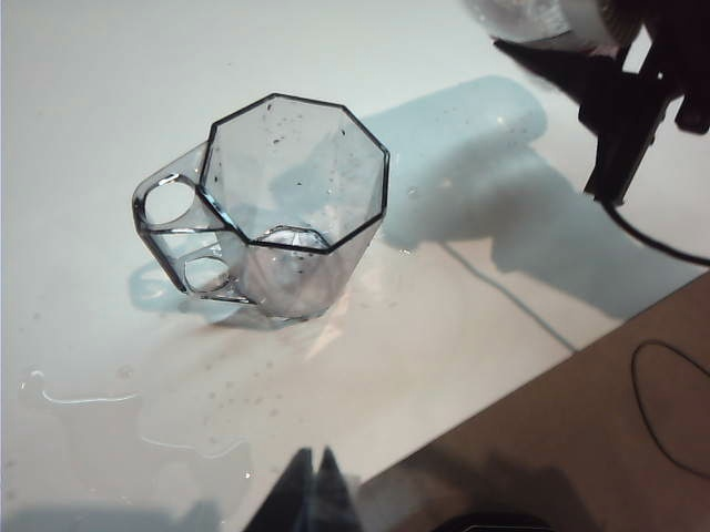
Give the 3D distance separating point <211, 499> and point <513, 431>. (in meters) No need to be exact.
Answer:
0.16 meters.
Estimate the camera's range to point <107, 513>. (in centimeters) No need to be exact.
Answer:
24 centimeters.
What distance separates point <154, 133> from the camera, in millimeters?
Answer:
327 millimeters.
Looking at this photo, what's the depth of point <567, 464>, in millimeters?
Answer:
277 millimeters.
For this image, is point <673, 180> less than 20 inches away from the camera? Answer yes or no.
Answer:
Yes.
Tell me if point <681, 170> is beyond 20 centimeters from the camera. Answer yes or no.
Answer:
Yes.
